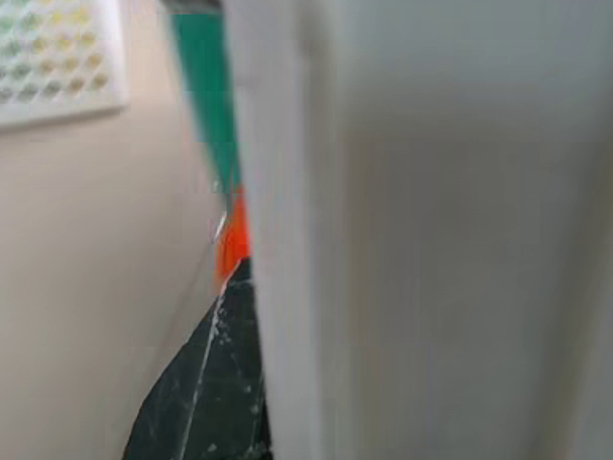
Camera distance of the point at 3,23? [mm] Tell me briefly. Close to 381 millimeters.
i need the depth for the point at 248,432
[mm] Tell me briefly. Roughly 62 millimeters from the viewpoint.
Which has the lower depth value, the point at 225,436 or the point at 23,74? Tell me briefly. the point at 225,436
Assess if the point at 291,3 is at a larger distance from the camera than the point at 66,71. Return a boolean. False
